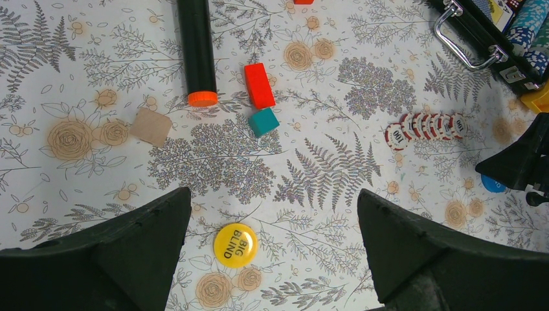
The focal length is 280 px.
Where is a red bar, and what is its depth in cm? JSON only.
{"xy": [259, 91], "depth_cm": 32.9}
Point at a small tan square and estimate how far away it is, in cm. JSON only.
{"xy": [151, 126], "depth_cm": 28.6}
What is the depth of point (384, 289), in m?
0.110
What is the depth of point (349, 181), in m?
0.369
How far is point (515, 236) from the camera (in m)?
0.440
